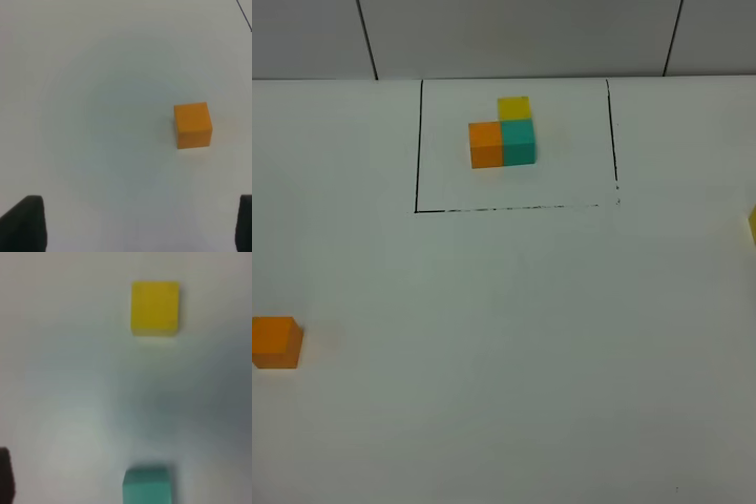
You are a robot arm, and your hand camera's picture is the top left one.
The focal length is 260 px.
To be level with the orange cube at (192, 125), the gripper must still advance 22.7 centimetres.
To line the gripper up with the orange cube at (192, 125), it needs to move 7.7 centimetres right.
